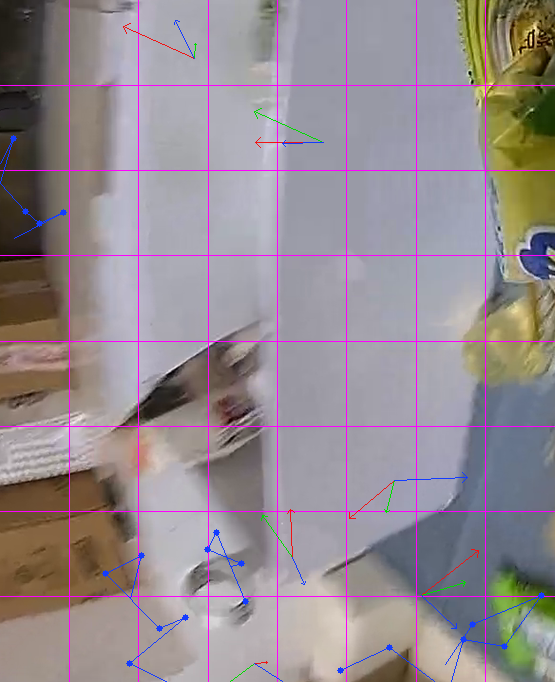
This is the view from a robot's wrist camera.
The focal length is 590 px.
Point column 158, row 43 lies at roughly 326 mm from the camera.
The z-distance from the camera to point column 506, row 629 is 302 mm.
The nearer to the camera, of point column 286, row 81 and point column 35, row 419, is point column 286, row 81.
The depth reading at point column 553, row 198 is 89 mm.
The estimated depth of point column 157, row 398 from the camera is 322 mm.
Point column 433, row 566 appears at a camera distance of 366 mm.
